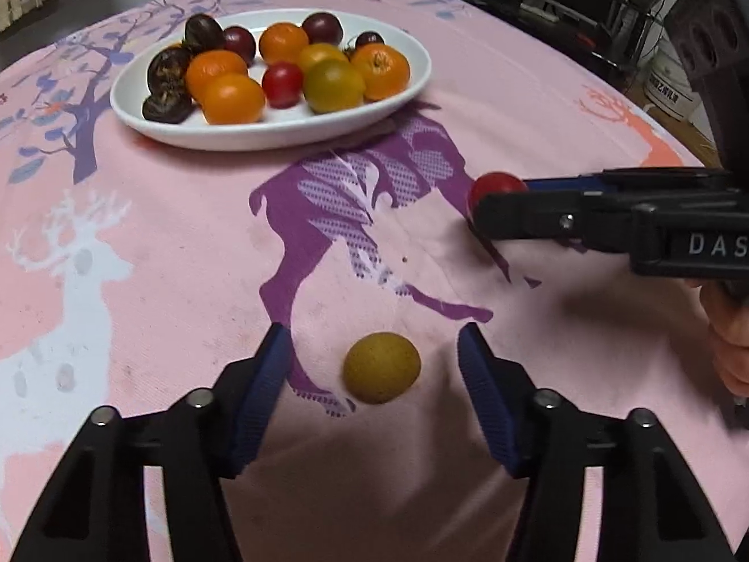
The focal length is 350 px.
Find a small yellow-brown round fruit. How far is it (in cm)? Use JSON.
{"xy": [381, 367], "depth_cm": 11.3}
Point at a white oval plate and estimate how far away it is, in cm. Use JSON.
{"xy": [287, 134], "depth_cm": 17.2}
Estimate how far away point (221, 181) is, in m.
0.181
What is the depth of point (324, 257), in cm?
16.3
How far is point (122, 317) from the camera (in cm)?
13.0
